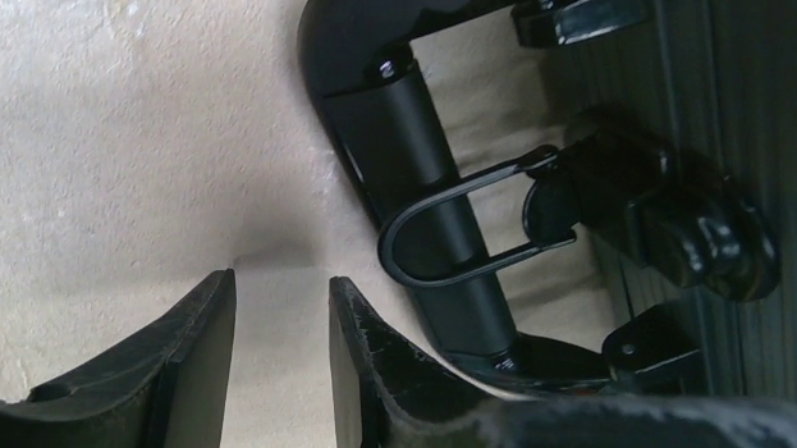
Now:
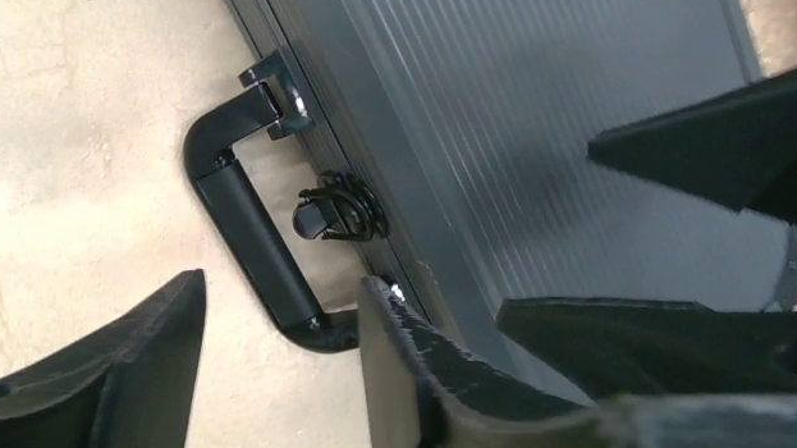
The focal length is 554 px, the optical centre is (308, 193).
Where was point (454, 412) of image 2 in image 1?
on the gripper
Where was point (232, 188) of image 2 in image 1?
[398, 122]
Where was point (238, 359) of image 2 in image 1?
hidden
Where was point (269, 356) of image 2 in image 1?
hidden
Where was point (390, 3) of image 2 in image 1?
out of view
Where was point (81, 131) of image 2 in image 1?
out of view
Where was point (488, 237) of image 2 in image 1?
out of view
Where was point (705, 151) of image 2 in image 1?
out of view
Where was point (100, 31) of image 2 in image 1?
out of view
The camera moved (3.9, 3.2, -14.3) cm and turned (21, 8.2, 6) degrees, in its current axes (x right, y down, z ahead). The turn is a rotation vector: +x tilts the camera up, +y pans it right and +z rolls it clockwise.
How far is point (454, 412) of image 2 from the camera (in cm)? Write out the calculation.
In image 1: it moves with the camera, so can't triangulate
Depth by eye ≈ 6.0 cm
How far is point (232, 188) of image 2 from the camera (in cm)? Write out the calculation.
In image 1: (398, 122)
Lens distortion: small
Without the rotation = (398, 122) rotated by (-21, -8.2, -6) degrees = (321, 323)
Shift in y = 323 − 188 = 135 px
Pixels from centre = 323 − 193 = 130 px
Depth = (focal length × move down − pixels from centre × move ahead) / shift = (554 × 3.2 − 130 × (-14.3)) / 135 = (1772.8 − (-1859)) / 135 = 3631.8 / 135 = 26.9 cm
